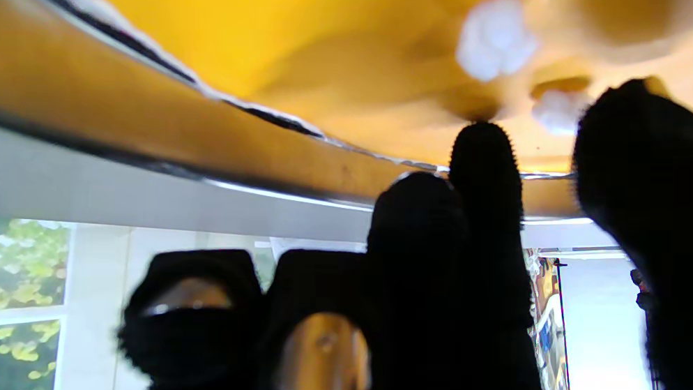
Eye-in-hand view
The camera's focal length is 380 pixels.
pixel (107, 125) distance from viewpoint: 68 millimetres
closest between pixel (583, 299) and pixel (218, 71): pixel (218, 71)
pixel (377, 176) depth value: 129 millimetres
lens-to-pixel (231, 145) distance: 89 millimetres
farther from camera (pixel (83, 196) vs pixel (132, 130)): pixel (83, 196)
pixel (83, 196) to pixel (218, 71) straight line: 202 millimetres
